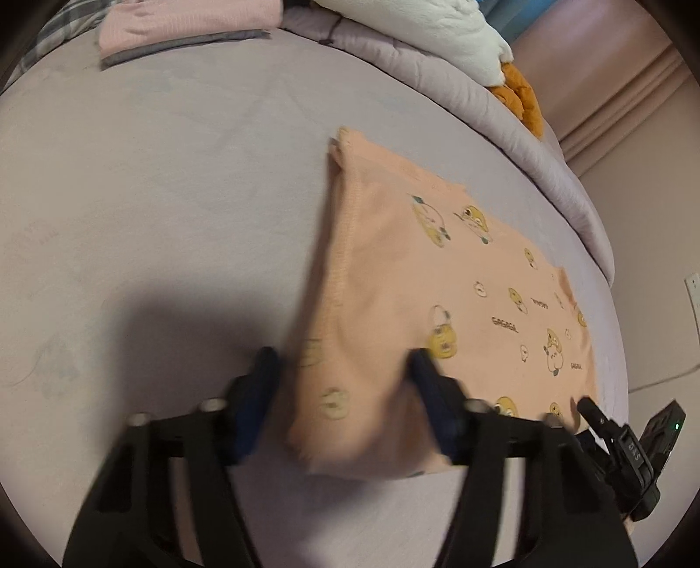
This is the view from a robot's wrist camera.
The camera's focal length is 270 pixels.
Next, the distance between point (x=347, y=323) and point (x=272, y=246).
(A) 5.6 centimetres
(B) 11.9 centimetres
(A)

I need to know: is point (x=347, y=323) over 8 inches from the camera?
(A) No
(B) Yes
(A)

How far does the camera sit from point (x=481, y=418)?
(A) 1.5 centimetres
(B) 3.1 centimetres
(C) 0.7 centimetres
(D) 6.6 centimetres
(D)

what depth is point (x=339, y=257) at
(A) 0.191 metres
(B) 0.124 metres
(B)

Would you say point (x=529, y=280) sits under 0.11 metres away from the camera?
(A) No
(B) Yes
(A)

